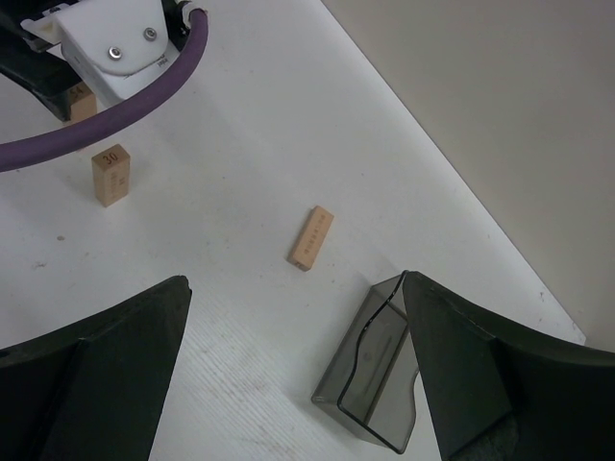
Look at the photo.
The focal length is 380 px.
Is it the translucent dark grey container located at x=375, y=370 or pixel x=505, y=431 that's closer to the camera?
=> Pixel x=505, y=431 is closer to the camera.
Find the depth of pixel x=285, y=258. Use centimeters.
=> 41.8 cm or so.
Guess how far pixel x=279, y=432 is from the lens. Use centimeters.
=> 35.7 cm or so.
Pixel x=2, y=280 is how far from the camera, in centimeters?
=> 30.0 cm, roughly.
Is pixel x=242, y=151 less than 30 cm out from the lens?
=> No.
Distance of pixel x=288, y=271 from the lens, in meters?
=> About 0.415 m.
